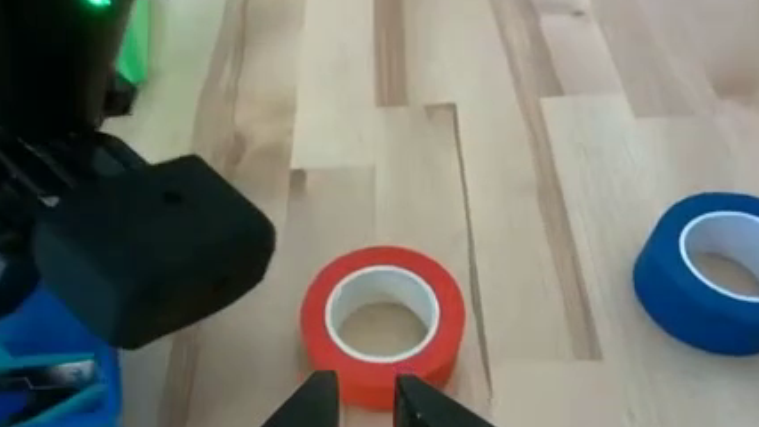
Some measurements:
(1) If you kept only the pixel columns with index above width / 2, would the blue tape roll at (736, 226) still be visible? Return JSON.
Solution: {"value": "yes"}
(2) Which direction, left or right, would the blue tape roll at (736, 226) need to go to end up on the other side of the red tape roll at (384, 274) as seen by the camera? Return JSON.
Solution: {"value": "left"}
